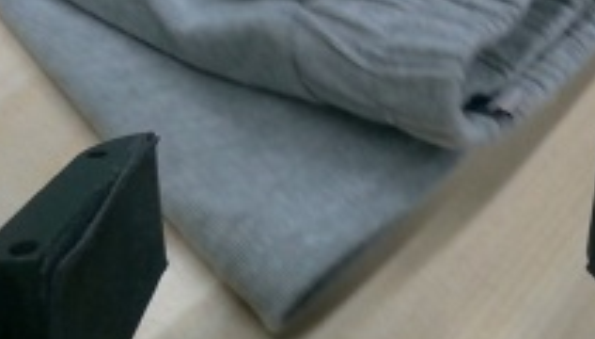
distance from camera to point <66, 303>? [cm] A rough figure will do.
around 7 centimeters
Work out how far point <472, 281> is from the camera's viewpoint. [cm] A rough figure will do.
around 15 centimeters
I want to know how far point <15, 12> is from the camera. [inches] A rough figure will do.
around 7 inches
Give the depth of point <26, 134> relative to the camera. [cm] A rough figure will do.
around 15 centimeters
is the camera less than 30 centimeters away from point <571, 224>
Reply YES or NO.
YES
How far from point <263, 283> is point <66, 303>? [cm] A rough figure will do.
around 7 centimeters
